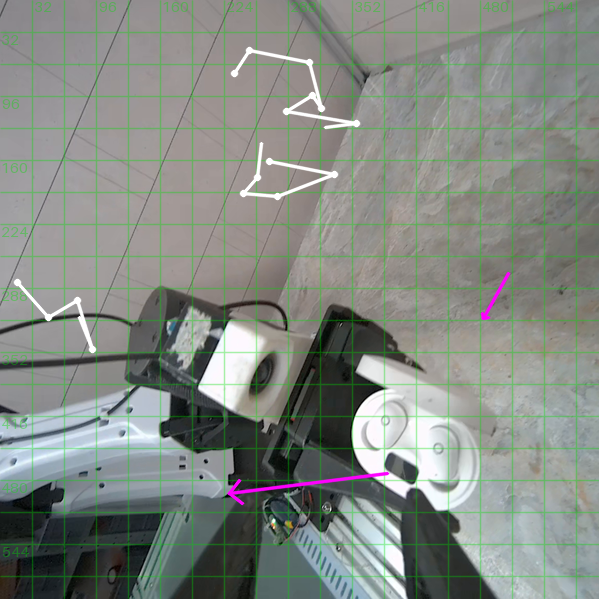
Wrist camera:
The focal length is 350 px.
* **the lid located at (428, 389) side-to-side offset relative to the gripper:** Right by 4.1 centimeters
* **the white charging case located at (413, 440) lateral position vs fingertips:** Right by 4.2 centimeters
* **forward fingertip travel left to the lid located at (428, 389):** 4.4 centimeters
